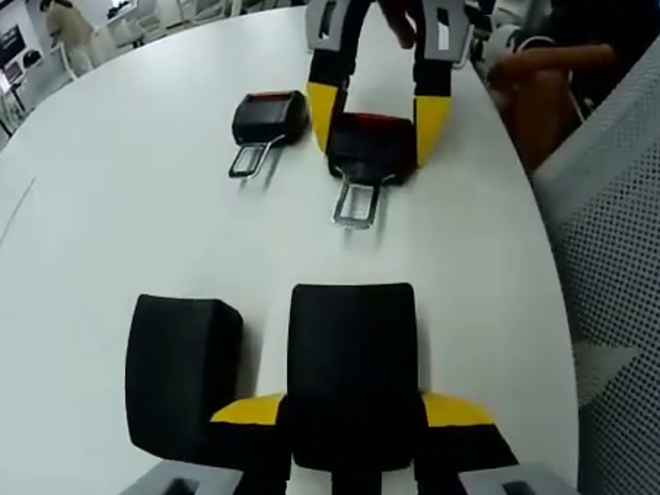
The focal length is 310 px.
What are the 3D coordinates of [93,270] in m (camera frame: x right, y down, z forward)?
(-0.169, 0.016, 0.174)

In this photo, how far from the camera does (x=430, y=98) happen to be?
16.4cm

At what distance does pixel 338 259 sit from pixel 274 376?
0.223 ft

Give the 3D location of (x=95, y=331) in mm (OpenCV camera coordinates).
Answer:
(-151, 53, 151)

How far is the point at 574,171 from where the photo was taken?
0.515 feet

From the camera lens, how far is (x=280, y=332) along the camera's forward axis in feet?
0.476

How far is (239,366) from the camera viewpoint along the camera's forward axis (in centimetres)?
13.8

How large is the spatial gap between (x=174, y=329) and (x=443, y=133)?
0.703ft

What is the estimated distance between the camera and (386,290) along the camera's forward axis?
0.116 meters

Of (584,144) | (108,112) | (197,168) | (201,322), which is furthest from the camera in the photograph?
(108,112)

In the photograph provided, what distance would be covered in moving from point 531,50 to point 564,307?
0.796m

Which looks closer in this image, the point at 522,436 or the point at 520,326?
the point at 522,436

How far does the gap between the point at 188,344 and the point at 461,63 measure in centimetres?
20.5

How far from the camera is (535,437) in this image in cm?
10.3

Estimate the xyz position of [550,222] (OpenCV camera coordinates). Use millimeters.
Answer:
(157, -18, 181)

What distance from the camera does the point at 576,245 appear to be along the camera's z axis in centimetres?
15.9

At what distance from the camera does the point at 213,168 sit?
20.9 centimetres

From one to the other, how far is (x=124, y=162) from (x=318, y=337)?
0.811 ft

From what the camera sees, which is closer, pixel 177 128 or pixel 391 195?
pixel 391 195

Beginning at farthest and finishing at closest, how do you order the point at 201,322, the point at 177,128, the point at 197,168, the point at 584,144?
the point at 177,128 > the point at 197,168 > the point at 584,144 > the point at 201,322

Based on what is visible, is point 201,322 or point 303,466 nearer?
point 303,466

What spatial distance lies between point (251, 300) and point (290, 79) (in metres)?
0.222

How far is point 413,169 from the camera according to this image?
190mm
